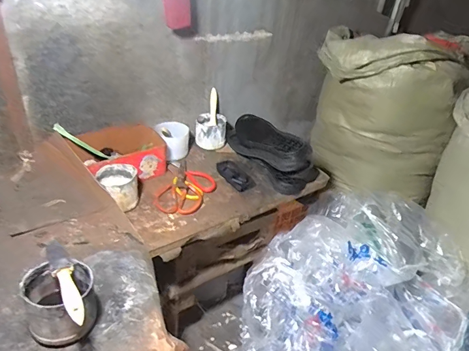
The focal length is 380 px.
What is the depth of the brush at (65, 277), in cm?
51.8
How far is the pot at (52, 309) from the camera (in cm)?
54.0
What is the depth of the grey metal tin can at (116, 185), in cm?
82.6
